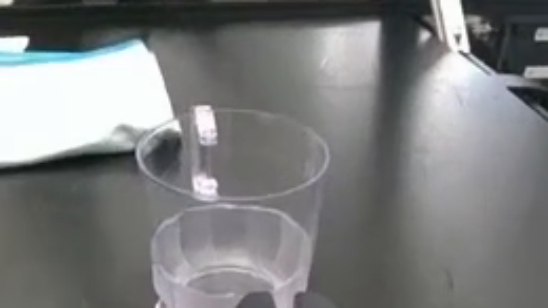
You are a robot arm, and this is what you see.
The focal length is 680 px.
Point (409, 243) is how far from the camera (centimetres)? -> about 35.8cm
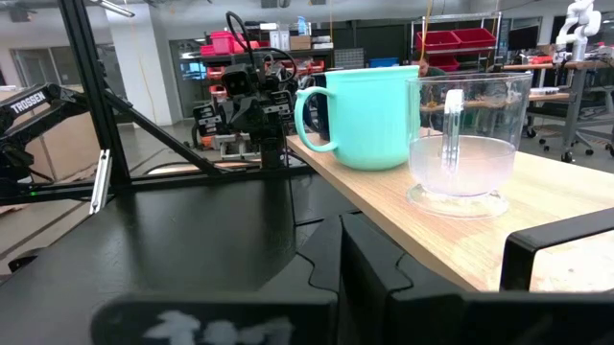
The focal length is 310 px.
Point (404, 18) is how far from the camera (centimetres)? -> about 303.2cm
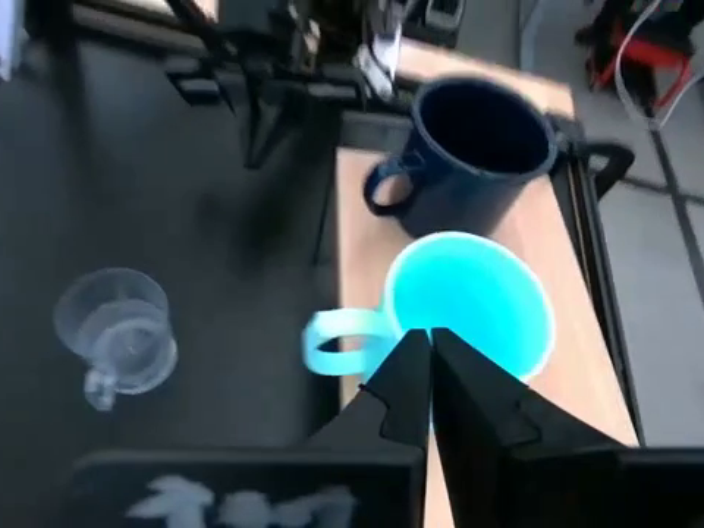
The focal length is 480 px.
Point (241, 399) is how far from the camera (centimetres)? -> about 43.0cm
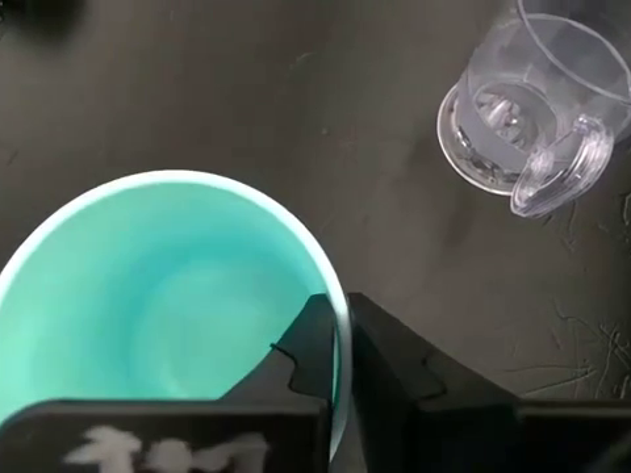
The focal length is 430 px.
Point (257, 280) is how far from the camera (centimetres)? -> about 14.7cm
